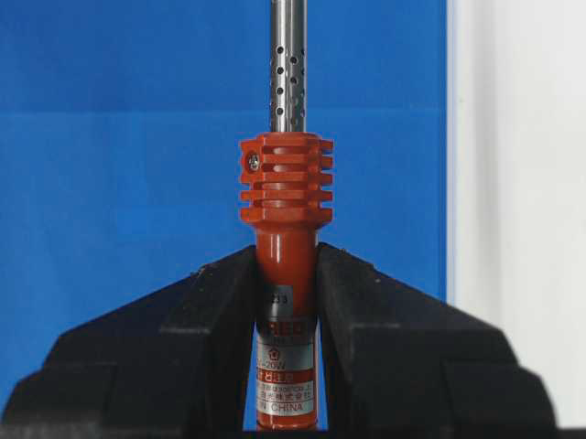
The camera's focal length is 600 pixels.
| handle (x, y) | (286, 275) |
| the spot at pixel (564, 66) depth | 34.0 centimetres |
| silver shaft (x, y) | (288, 64) |
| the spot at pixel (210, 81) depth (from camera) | 32.9 centimetres |
